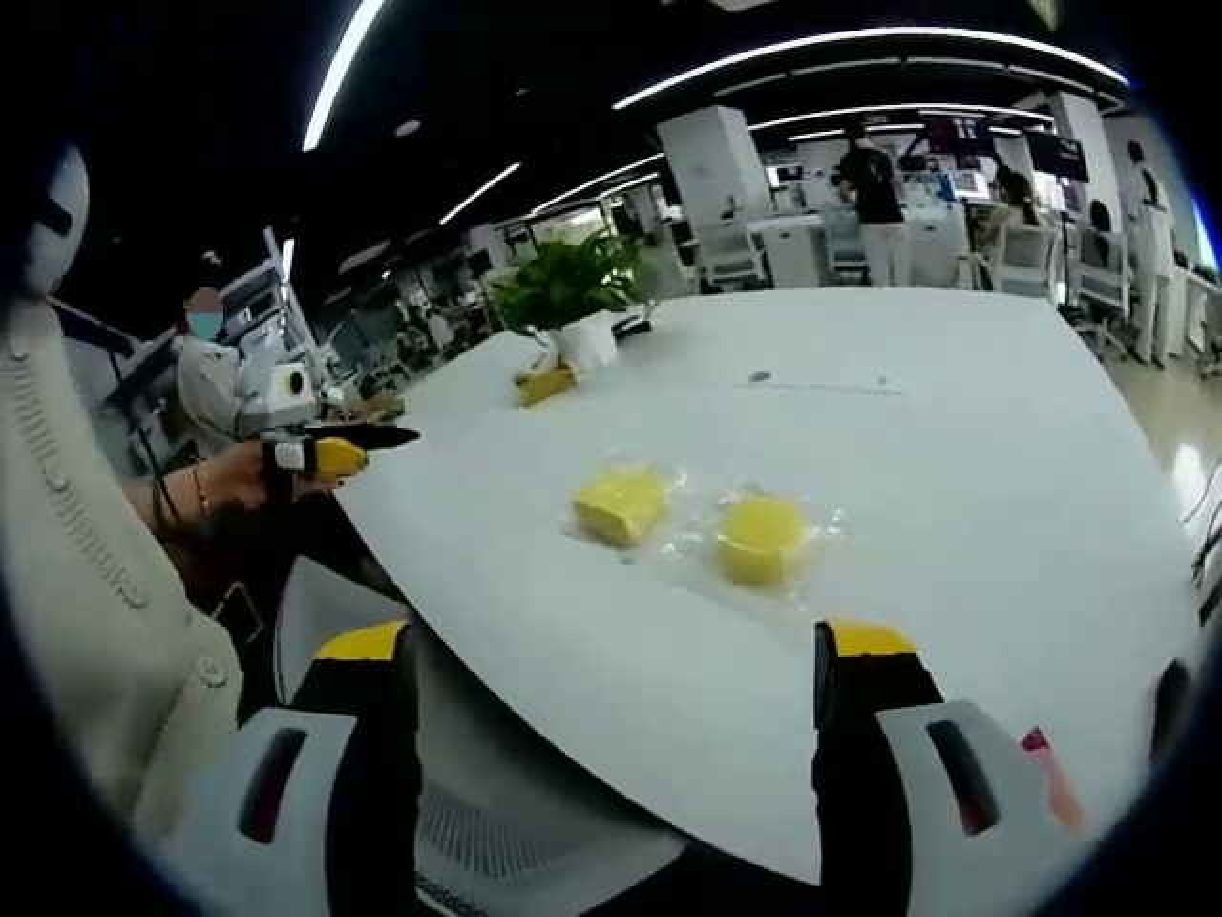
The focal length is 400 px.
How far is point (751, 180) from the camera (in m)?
4.172
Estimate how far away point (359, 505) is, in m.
0.794
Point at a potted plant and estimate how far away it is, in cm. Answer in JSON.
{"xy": [568, 287], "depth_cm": 80.9}
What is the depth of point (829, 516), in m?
0.356
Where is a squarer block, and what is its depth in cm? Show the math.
Location: (621, 505)
Opposite edges: (594, 533), (650, 470)
Apparent size = sqrt((650 - 594)**2 + (533 - 470)**2) = 84 px
Actual size ~ 9.5 cm
Distance from the camera = focal length * actual size / apparent size = 400 * 9.5 / 84 = 45.2 cm
